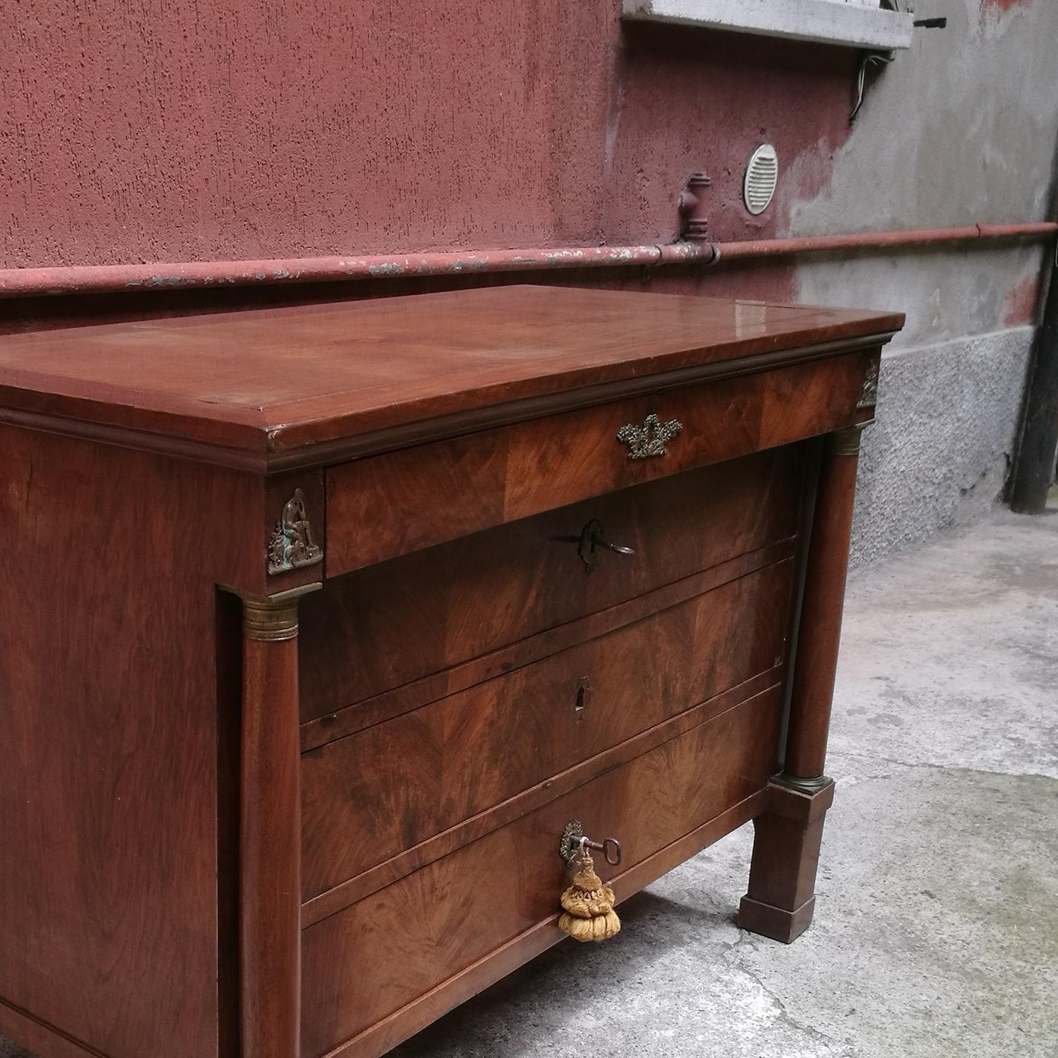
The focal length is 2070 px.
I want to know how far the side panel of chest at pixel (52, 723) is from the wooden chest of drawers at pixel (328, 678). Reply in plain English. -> The distance separating the side panel of chest at pixel (52, 723) and the wooden chest of drawers at pixel (328, 678) is roughly 0.3 metres.
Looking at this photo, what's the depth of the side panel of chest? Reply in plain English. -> The camera sees the side panel of chest at a depth of 2.2 metres.
